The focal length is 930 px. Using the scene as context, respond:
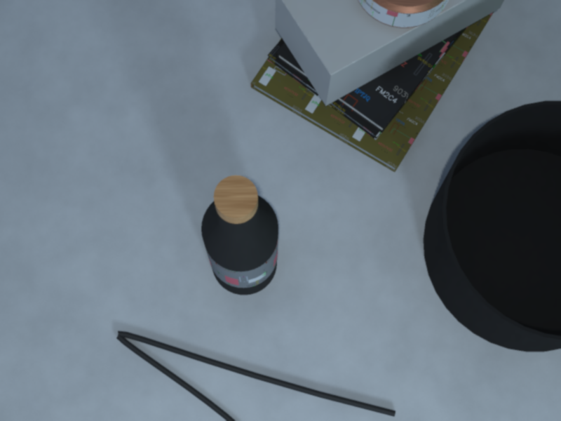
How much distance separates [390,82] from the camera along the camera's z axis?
0.861 m

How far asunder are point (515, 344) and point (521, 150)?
0.191m

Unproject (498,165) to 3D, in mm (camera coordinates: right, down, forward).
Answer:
(206, -43, 874)

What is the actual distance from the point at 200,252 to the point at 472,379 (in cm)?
27.1

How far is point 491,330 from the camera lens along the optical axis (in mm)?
788

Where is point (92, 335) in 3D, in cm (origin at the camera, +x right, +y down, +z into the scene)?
(-16.9, 11.3, 83.3)

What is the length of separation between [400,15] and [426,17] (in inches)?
1.06

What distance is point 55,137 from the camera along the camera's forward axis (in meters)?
0.880

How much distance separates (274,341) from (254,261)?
148 mm

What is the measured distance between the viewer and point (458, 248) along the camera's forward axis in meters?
0.853

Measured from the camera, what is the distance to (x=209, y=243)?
706 mm

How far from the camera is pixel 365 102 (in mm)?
856

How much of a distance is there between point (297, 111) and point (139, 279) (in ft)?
0.714

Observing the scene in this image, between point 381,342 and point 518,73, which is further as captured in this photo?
point 518,73

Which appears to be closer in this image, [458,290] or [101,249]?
[458,290]

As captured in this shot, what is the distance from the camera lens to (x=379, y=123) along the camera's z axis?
85.1cm

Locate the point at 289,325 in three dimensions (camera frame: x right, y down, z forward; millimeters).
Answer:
(9, 104, 838)

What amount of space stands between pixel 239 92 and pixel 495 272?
295 millimetres

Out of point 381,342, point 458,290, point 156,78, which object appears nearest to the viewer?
point 458,290

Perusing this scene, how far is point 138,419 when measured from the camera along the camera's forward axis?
2.676 feet

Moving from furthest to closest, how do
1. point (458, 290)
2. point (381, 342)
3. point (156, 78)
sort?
1. point (156, 78)
2. point (381, 342)
3. point (458, 290)

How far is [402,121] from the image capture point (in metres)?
0.875
